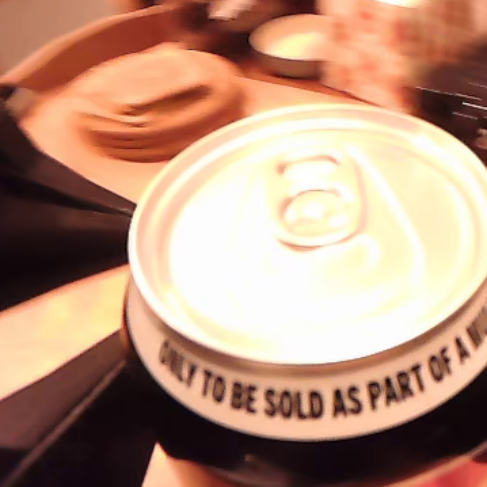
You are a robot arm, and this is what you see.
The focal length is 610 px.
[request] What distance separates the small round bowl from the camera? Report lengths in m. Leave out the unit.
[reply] 0.749
